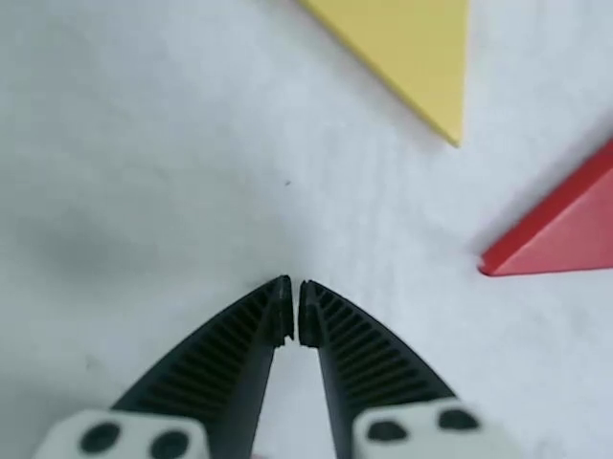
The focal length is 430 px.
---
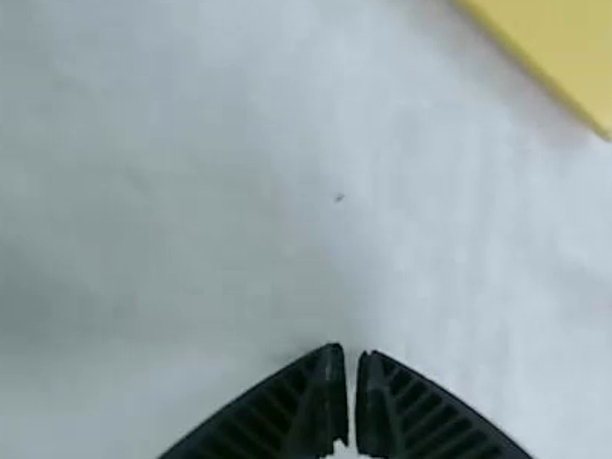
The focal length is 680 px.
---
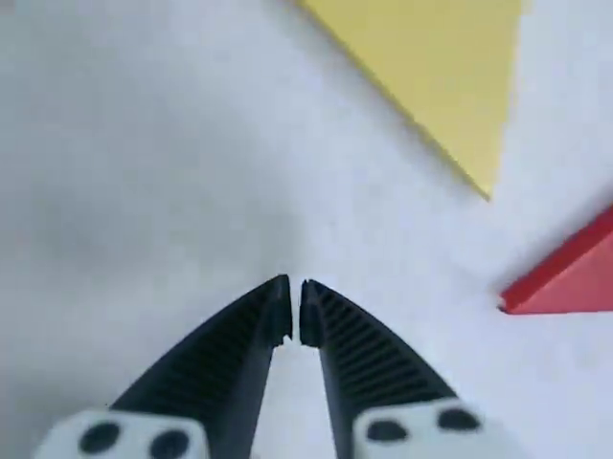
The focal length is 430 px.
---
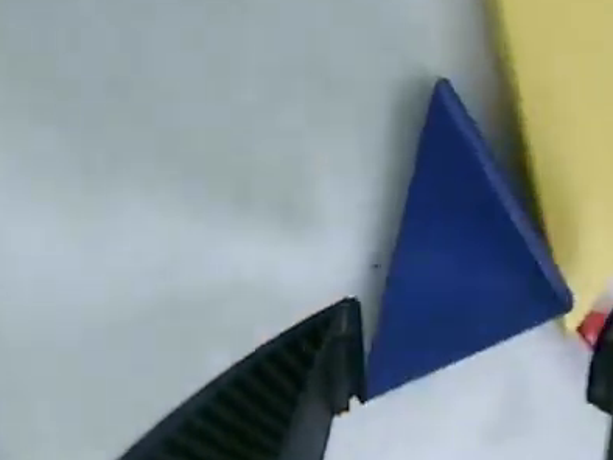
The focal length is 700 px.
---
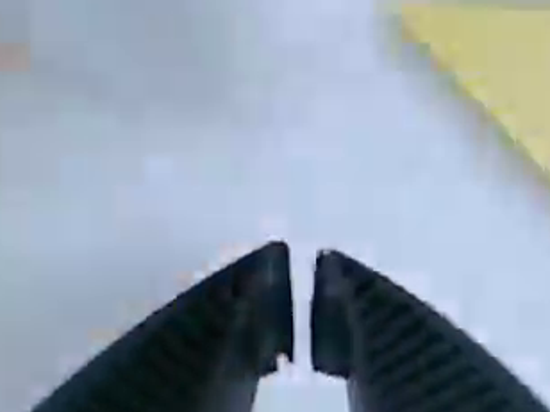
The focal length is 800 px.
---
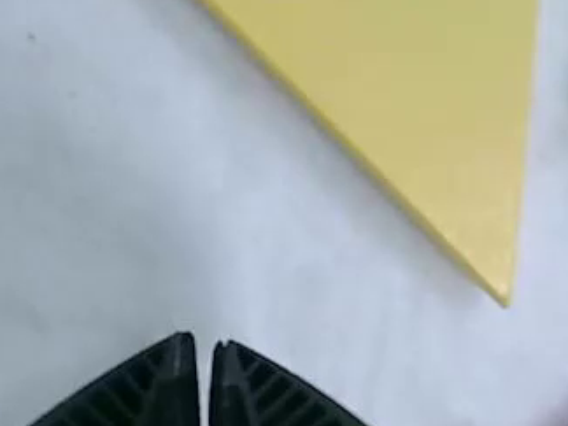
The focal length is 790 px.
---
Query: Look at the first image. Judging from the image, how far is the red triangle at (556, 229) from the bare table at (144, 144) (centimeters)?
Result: about 10.6 centimeters
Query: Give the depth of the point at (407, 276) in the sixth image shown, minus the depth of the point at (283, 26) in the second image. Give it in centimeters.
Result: 2.1 centimeters
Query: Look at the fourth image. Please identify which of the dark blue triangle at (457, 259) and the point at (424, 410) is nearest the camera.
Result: the dark blue triangle at (457, 259)
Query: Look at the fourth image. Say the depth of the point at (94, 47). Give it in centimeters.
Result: about 12.7 centimeters
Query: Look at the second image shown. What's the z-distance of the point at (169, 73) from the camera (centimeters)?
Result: about 11.2 centimeters
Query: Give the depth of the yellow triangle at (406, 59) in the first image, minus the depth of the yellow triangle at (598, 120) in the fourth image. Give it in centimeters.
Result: -2.2 centimeters
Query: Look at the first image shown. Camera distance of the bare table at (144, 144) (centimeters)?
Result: about 11.0 centimeters
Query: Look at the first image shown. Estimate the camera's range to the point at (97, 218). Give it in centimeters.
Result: about 11.7 centimeters
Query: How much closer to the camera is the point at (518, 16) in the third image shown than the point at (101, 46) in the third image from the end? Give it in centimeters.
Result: 2.5 centimeters
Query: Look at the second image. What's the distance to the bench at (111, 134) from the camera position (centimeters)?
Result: about 11.6 centimeters
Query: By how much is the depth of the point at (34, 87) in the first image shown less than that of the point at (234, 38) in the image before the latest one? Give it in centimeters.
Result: 3.9 centimeters
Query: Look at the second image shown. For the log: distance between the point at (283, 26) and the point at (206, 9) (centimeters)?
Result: about 1.2 centimeters
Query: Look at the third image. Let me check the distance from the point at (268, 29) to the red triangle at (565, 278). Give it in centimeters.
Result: about 10.5 centimeters
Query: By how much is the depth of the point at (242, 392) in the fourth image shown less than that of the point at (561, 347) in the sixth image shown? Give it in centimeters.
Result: 3.0 centimeters
